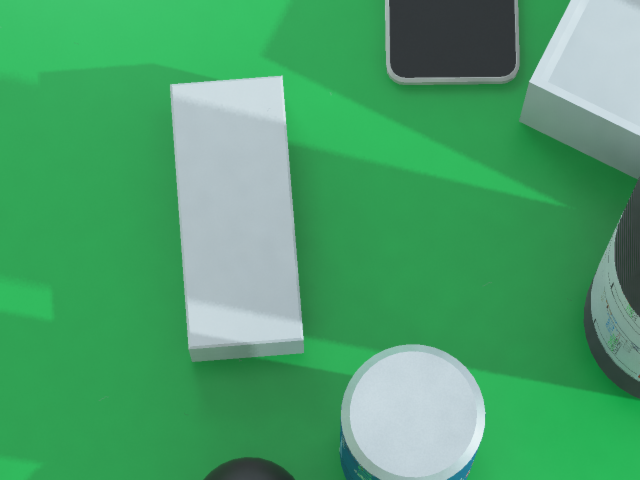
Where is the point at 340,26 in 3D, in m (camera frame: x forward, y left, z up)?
(1.457, -0.011, 0.110)

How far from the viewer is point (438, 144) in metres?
1.443

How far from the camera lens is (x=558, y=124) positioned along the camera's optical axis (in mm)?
1416

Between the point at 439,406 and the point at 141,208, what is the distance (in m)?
0.225

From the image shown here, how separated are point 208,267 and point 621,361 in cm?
20.7

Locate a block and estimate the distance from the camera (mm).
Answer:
(236,219), 1396 mm

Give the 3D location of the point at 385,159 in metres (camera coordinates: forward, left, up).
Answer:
(1.442, -0.033, 0.041)

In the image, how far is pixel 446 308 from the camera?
1.425m

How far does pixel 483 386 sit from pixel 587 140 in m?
0.134

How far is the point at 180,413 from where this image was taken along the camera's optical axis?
1.414 m

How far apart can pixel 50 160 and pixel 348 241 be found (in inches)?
6.19

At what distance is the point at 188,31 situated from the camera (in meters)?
1.456

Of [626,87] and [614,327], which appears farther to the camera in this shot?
[626,87]

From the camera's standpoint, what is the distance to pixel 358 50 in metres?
1.454

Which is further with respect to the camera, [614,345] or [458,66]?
[458,66]

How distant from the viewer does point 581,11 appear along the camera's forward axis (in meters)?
1.437

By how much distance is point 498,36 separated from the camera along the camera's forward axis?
1447 millimetres
